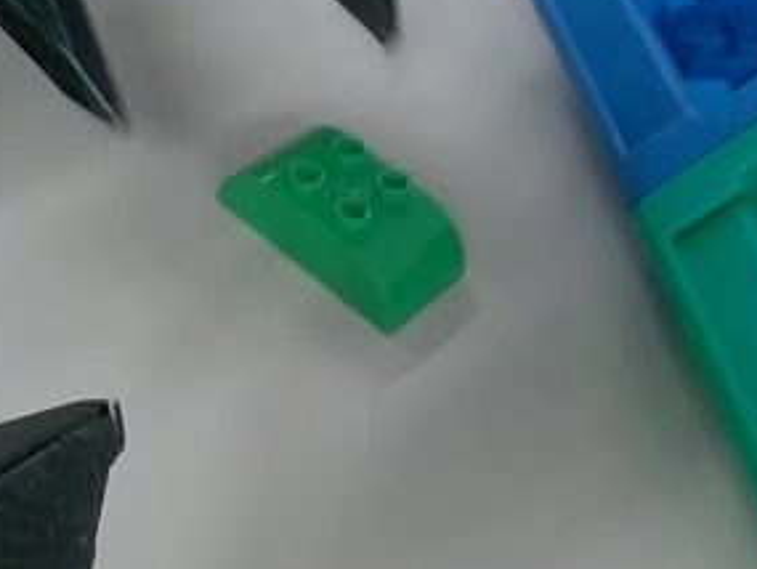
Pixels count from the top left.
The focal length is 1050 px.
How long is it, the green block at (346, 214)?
Looks like 5.6 cm.
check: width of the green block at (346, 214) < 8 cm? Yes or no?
Yes
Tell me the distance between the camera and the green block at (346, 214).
Roughly 26.1 cm from the viewpoint.
